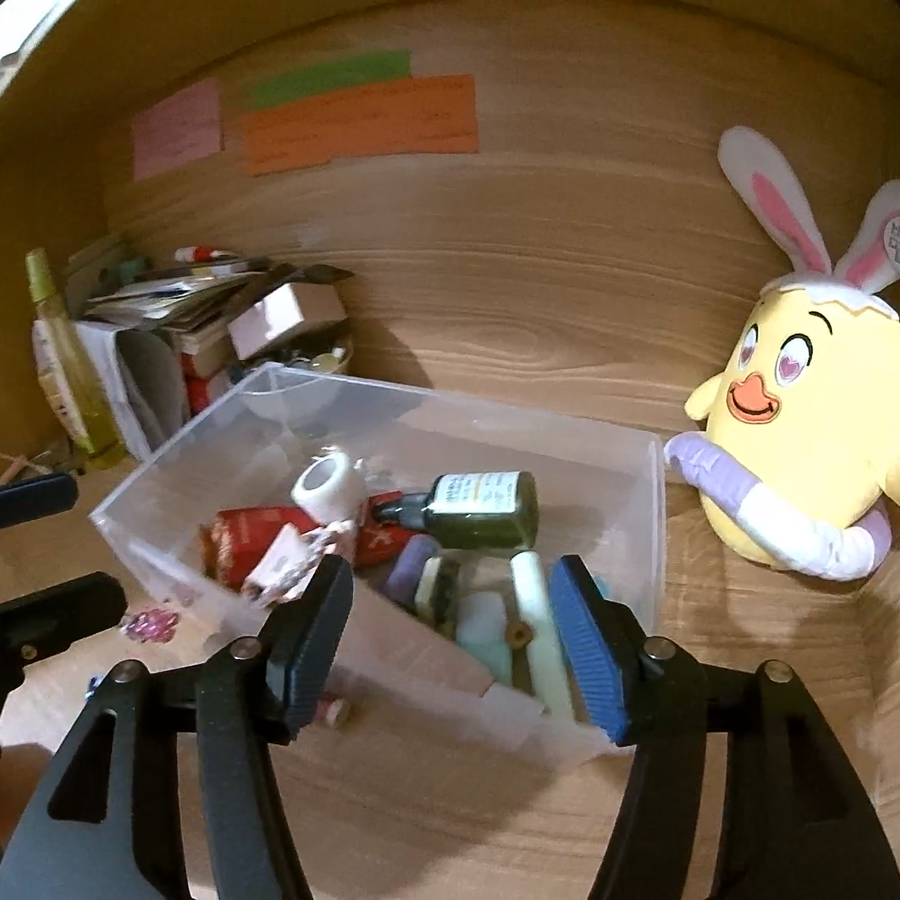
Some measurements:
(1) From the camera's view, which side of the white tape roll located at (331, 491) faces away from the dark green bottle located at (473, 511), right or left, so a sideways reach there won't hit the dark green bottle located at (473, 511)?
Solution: Left.
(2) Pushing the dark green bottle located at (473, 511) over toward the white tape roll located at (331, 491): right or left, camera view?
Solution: Left.
